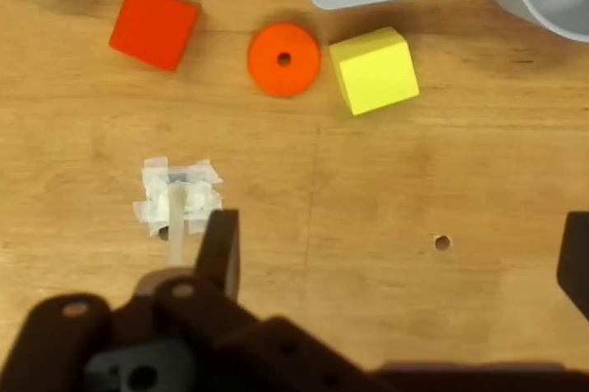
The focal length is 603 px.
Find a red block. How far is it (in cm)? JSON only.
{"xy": [154, 26], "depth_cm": 27.4}
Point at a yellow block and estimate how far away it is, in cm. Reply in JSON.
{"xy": [374, 71], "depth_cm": 28.9}
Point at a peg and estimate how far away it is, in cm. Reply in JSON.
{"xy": [176, 213], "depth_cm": 32.9}
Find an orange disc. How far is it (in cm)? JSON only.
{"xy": [285, 61], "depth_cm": 30.9}
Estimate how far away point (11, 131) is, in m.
0.312
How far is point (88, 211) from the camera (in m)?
0.329
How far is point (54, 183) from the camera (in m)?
0.322
